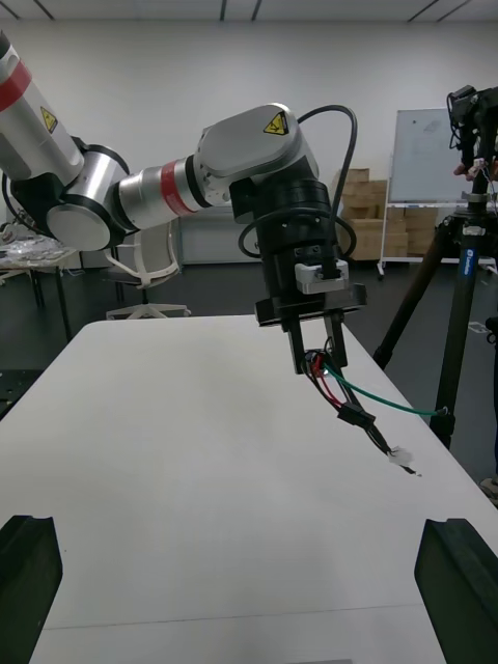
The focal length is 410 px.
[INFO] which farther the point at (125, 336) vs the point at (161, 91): point at (161, 91)
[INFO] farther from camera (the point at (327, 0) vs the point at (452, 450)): point at (327, 0)
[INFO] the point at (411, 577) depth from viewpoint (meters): 0.40
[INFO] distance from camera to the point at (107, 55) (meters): 4.92
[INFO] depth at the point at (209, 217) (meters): 5.40
